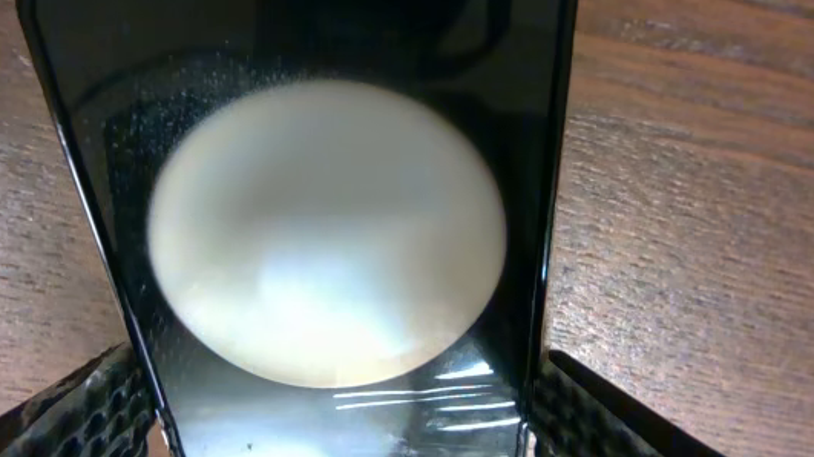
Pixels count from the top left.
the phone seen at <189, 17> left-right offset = left 0.8 in
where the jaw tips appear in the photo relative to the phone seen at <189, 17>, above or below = below
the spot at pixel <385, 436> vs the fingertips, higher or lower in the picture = lower
